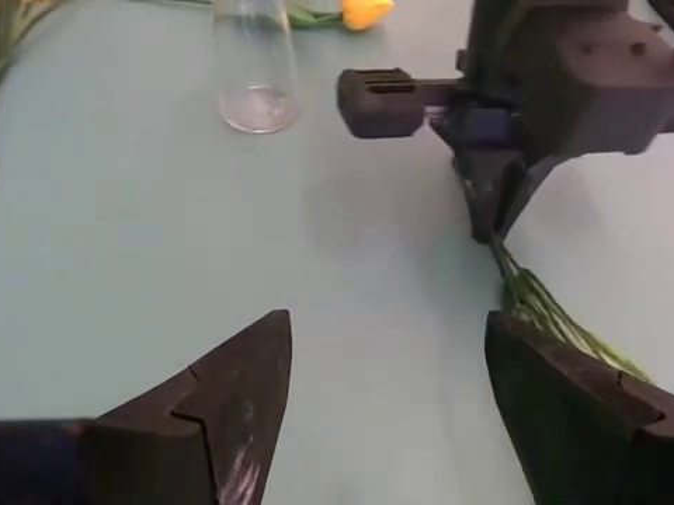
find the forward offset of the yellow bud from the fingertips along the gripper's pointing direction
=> 34.1 cm.
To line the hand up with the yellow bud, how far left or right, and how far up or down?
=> Left 0.3 cm / up 10.8 cm.
